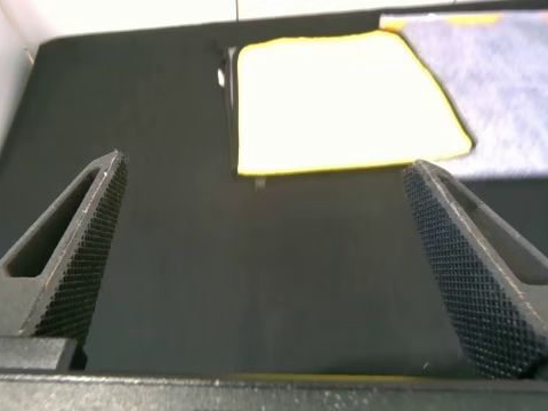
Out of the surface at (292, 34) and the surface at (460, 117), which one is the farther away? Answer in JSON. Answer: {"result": "surface at (292, 34)"}
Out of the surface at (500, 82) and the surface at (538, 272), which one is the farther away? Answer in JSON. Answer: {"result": "surface at (500, 82)"}
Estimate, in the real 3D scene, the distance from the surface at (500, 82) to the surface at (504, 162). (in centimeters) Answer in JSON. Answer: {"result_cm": 17.5}
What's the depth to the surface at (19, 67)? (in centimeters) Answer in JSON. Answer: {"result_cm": 56.9}
